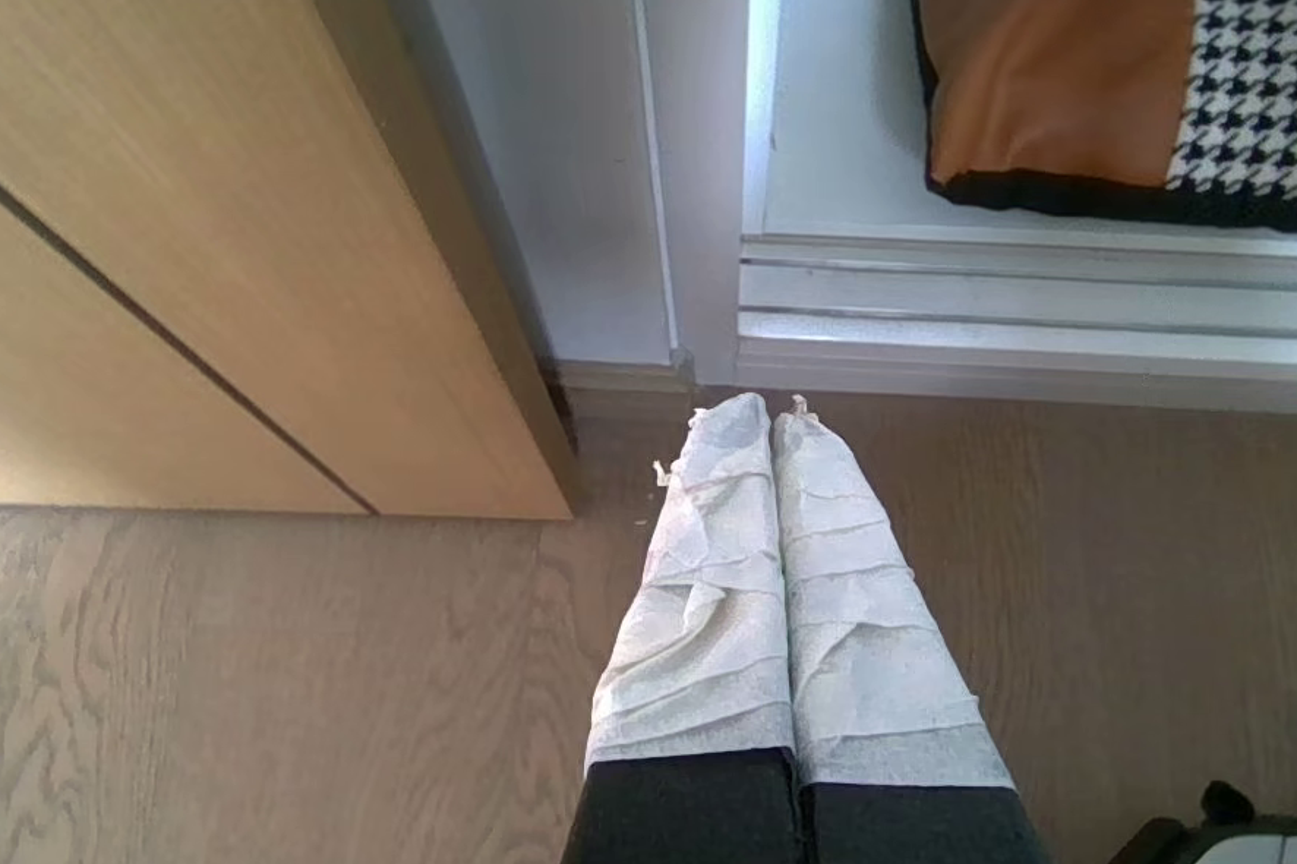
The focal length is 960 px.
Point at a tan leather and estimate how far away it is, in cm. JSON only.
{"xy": [1056, 10], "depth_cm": 65.3}
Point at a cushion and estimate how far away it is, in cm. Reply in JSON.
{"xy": [1205, 79], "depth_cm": 65.0}
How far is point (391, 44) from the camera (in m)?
0.32
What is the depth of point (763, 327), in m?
0.74
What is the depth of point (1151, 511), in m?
0.76
